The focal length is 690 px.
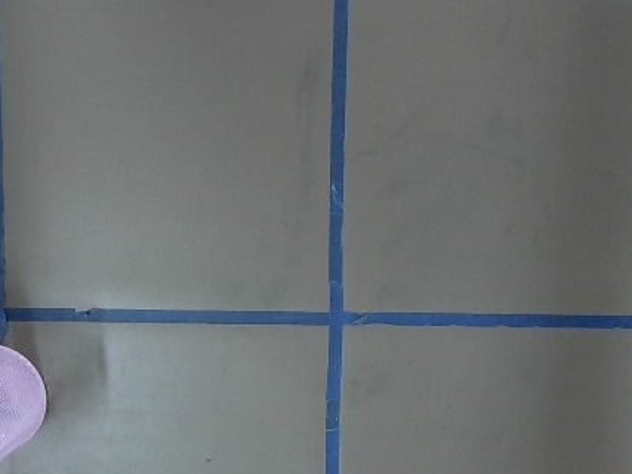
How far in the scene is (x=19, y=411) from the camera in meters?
0.460

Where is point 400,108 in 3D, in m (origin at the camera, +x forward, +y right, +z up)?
(0.496, 0.060, 0.091)

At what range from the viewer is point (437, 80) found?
495 millimetres

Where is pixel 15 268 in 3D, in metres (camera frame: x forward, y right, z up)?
(0.500, -0.218, -0.023)

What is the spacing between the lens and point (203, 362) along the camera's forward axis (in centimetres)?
50.5

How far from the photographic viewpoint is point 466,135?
19.57 inches

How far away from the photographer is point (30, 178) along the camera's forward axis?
49.6cm

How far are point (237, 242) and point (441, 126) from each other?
0.551 feet

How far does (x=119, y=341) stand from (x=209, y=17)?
24.1 centimetres

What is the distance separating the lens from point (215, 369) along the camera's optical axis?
0.505m

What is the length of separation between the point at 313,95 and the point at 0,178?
231mm

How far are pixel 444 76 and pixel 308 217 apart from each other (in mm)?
138

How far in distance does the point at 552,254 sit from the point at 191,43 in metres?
0.299

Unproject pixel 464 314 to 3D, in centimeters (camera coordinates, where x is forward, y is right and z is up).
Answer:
(50.4, 10.9, -5.7)

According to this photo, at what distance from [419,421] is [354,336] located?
3.20 inches

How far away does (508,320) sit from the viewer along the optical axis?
1.657 ft

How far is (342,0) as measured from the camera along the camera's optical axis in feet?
1.611

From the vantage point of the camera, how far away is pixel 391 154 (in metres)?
0.497
